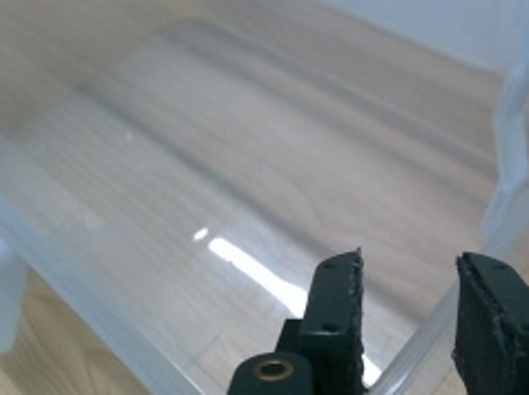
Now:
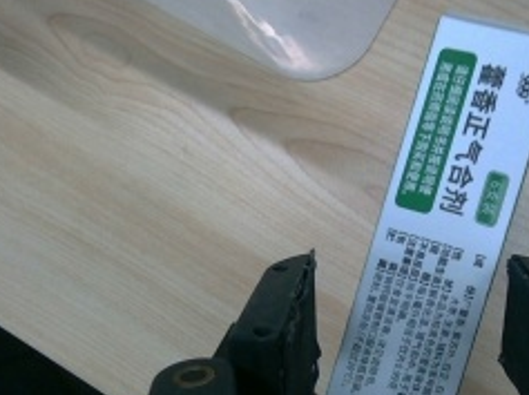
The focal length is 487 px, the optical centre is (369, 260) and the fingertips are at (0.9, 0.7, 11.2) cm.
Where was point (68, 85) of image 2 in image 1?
out of view
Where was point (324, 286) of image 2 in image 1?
out of view
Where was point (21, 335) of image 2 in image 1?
out of view
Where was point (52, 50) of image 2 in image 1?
[78, 383]
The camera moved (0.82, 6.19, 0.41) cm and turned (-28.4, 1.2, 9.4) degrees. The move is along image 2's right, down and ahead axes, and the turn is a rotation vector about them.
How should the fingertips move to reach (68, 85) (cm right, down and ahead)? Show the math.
Match in image 1: out of view, so can't triangulate
Estimated depth ≈ 21.6 cm
Right of the camera ≈ -13.5 cm
Down from the camera ≈ -7.9 cm
From the fingertips = (right, down, depth) − fingertips = (-13.5, -7.9, 21.6) − (0.9, 0.7, 11.2) = (-14.4, -8.6, 10.4) cm
Between the fingers? no
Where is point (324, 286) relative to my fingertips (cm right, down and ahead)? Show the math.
Match in image 1: out of view, so can't triangulate
Estimated depth ≈ 20.1 cm
Right of the camera = (x − centre x) × depth ÷ focal length = (324 − 369) × 20.1 ÷ 487 = -1.9 cm
Down from the camera = (y − centre y) × depth ÷ focal length = (286 − 260) × 20.1 ÷ 487 = 1.1 cm
From the fingertips = (right, down, depth) − fingertips = (-1.9, 1.1, 20.1) − (0.9, 0.7, 11.2) = (-2.8, 0.4, 8.9) cm
Between the fingers? no
